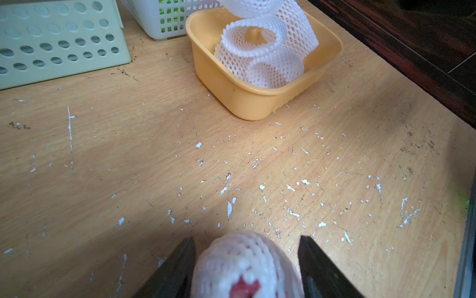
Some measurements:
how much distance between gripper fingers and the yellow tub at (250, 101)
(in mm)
Approx. 150 millimeters
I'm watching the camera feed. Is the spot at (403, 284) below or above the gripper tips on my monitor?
Below
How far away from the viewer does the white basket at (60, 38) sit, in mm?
Approx. 176 millimeters
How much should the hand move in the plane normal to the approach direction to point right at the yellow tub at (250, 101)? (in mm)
Right by 8 millimeters, then up by 46 millimeters
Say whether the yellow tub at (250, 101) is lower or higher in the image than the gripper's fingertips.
Higher
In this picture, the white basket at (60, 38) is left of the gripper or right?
Left
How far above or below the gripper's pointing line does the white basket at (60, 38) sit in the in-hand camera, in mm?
Up by 107 millimeters
